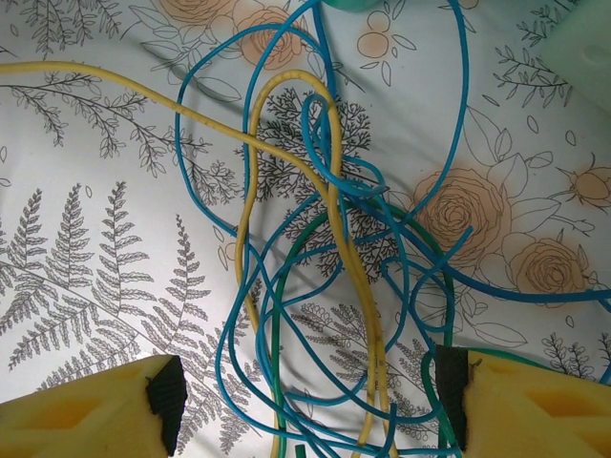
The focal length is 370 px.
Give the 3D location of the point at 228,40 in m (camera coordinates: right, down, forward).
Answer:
(-0.033, -0.079, 0.155)

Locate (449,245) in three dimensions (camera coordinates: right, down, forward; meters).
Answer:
(0.056, 0.007, 0.147)

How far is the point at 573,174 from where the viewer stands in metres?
0.145

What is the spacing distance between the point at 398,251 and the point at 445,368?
2.38 inches

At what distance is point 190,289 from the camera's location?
154 mm

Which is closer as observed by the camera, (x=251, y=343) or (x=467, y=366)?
(x=467, y=366)

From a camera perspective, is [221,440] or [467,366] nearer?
[467,366]

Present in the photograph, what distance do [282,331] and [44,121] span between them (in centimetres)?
13.7

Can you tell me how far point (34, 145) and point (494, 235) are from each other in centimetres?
19.6

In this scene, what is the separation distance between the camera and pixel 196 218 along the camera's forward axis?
0.506ft

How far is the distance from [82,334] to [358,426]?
121 mm

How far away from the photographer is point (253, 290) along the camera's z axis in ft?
0.498

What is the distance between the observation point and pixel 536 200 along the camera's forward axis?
0.478ft

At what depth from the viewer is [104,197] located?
0.516ft

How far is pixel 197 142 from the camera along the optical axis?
6.12 inches

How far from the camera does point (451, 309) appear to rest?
0.145 metres
